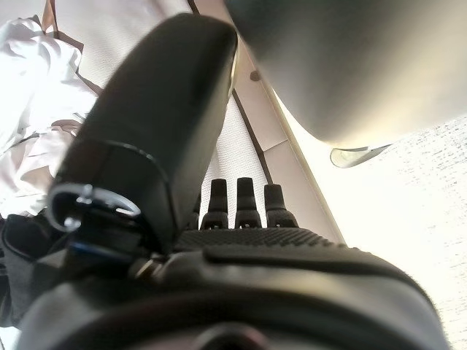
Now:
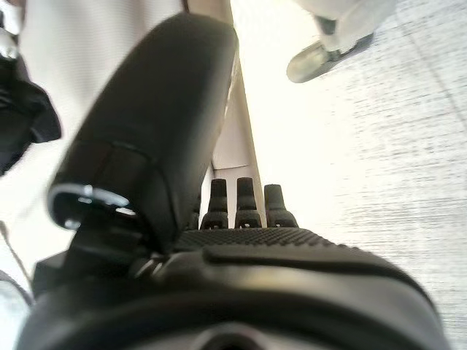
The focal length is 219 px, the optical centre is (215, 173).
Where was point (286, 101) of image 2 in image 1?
[352, 167]
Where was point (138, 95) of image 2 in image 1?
on the gripper
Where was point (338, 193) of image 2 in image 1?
[462, 265]
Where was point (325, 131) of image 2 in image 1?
[416, 191]
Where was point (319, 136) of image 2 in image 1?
[409, 198]
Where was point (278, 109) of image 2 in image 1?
[345, 176]
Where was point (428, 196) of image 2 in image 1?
out of view
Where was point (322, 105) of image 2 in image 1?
[400, 163]
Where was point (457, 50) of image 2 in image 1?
out of view
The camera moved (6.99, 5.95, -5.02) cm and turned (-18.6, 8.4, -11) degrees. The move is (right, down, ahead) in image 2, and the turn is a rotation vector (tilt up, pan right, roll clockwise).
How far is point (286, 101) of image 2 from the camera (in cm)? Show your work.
Match in image 1: (352, 167)
Lens distortion: small
Corrected for the turn = (352, 167) rotated by (18.6, -8.4, 11) degrees = (321, 120)
Parallax in x = 321 - 286 = 35 px
Pixels from centre = 321 - 215 = 106 px
Depth = (focal length * move right - pixels from centre * move ahead) / parallax = (219 * 6.99 - 106 * (-5.02)) / 35 = (1530.81 - (-532.12)) / 35 = 2062.93 / 35 = 58.9 cm
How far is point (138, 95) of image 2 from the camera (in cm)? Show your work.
Match in image 1: it moves with the camera, so can't triangulate
Estimated depth ≈ 5.6 cm
